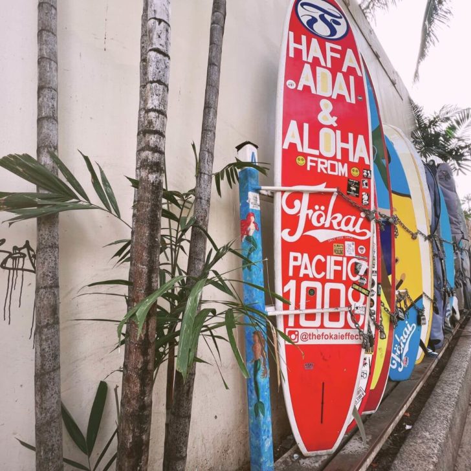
the yellow surfboard seen at column 415, row 224 overall length (meters) = 2.48
the yellow surfboard seen at column 415, row 224 distance from the blue surfboard seen at column 404, row 274 (meters) = 0.58
deeper object, the metal chain seen at column 390, row 219 vs the yellow surfboard seen at column 415, row 224 = yellow surfboard
lens-to-blue surfboard seen at column 404, row 274 distance (meters) = 3.86
the blue surfboard seen at column 404, row 274 overall length (meters) = 2.44
